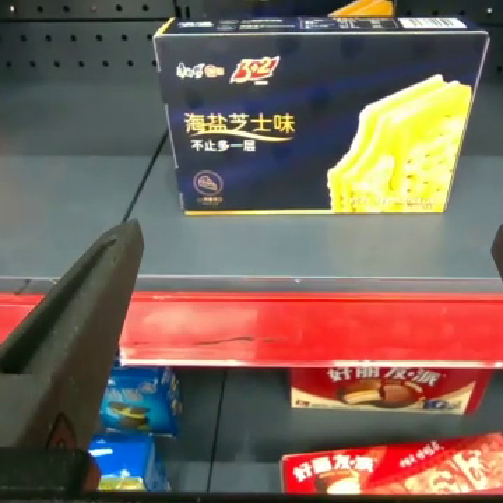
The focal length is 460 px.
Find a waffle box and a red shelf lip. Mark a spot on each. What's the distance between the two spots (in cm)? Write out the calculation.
Waffle box: pixel (316, 102), depth ≈ 30.5 cm
Red shelf lip: pixel (211, 329), depth ≈ 29.8 cm
Offset in the image plane ≈ 16.5 cm
Depth offset = 30.5 - 29.8 = 0.7 cm
Total distance = sqrt(offset in the image plane^2 + depth offset^2) = sqrt(16.5^2 + 0.7^2) = 16.5 cm
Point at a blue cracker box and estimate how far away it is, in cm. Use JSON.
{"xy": [125, 453], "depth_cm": 58.4}
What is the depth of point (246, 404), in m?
0.759
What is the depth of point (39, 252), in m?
0.305
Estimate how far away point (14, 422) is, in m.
0.066
